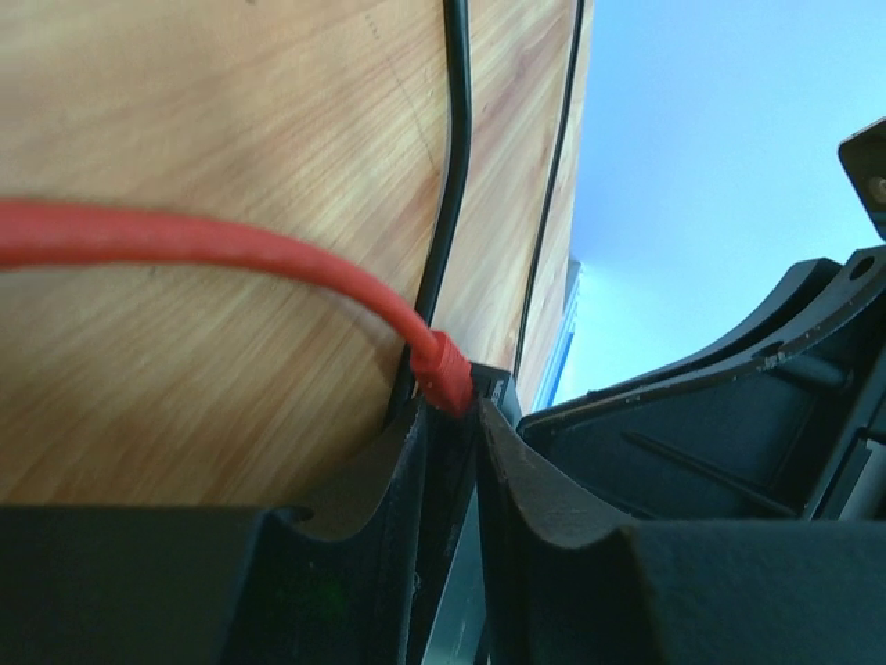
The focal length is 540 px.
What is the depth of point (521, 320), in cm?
29.2
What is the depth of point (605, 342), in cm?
57.7
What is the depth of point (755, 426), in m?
0.15
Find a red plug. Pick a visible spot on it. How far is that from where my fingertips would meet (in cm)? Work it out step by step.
Where the fingertips would meet: at (448, 411), depth ≈ 14.9 cm
Red plug: at (445, 380), depth ≈ 13.6 cm
Forward = object depth - fingertip depth = 13.6 - 14.9 = -1.3 cm
Right of the fingertips ≈ -0.1 cm
Down from the fingertips ≈ -0.9 cm
Total distance = √(forward² + right² + down²) = √((-1.3)² + (-0.1)² + (-0.9)²) = 1.6 cm
